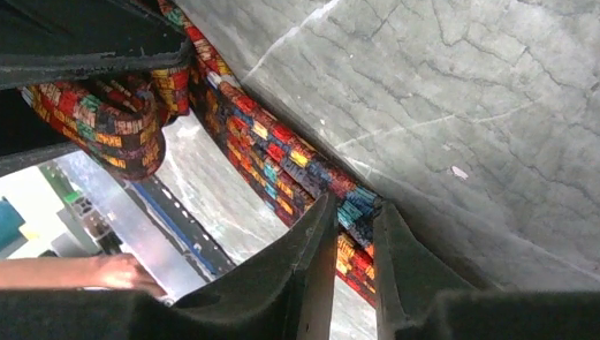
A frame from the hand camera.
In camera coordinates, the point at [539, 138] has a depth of ninety millimetres.
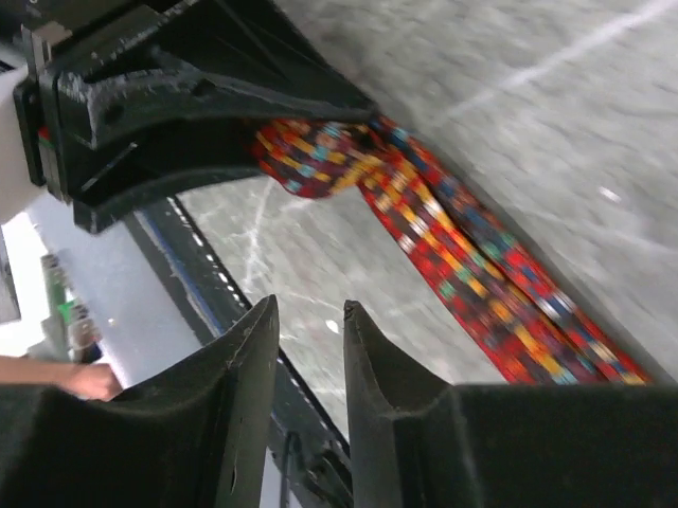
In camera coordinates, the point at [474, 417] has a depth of thirty-two millimetres.
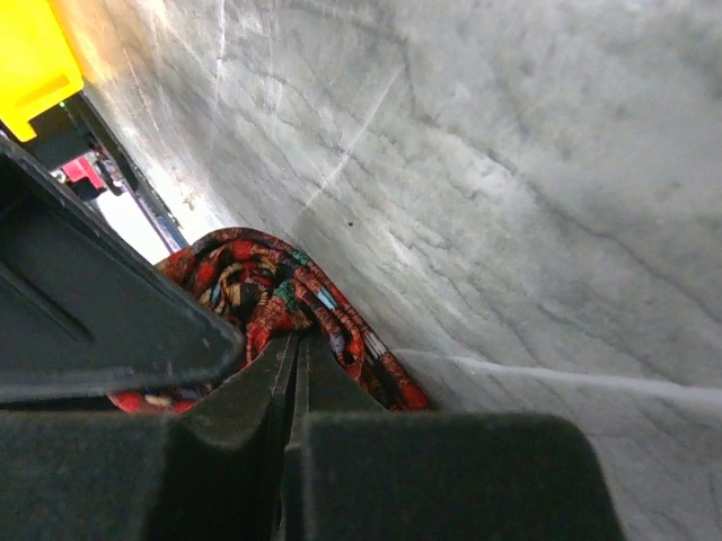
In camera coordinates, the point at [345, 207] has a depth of ninety millimetres.
